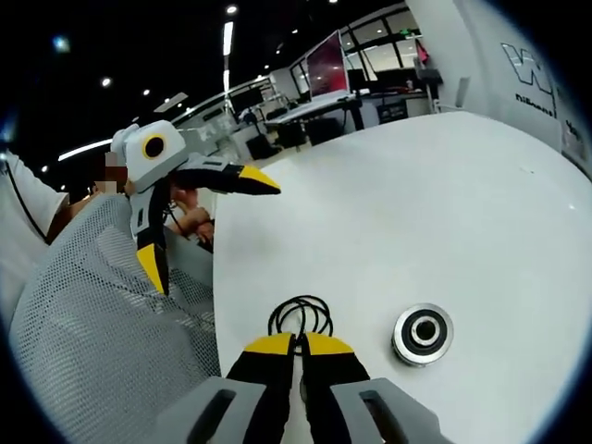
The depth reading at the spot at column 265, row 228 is 26.2 centimetres.
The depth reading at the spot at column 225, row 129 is 306.9 centimetres.
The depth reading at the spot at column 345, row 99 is 43.4 centimetres.
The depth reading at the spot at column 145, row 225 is 14.9 centimetres.
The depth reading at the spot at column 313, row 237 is 21.8 centimetres.
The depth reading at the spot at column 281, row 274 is 19.3 centimetres.
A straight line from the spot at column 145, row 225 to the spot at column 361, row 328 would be 21.1 centimetres long.
